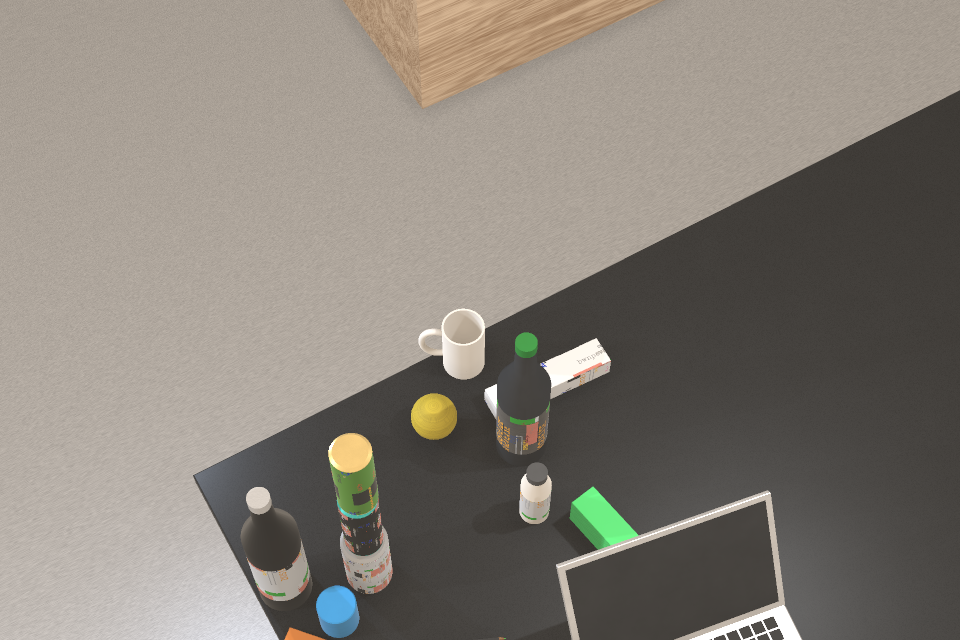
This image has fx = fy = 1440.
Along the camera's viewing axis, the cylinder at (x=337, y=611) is 6.5 ft out.
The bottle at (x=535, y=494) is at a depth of 6.7 ft.
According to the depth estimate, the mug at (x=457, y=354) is 7.1 ft from the camera.
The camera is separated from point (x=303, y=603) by 6.7 ft.
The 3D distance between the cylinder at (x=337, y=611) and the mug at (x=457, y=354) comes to 1.4 ft.
